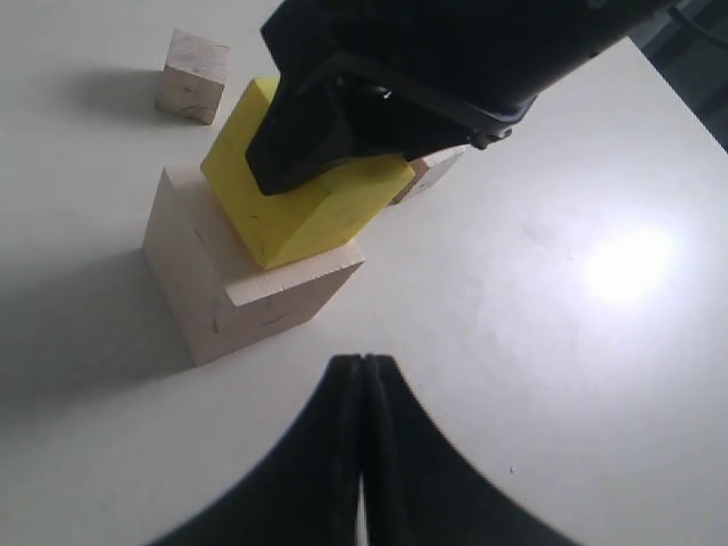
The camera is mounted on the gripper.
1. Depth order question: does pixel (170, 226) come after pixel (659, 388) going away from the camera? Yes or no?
no
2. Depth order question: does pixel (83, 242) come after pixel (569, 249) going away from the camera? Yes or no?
no
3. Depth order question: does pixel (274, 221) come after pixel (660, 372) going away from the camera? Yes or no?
no
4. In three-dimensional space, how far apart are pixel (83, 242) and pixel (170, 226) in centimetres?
6.9 cm
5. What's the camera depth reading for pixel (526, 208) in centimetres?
51.4 cm
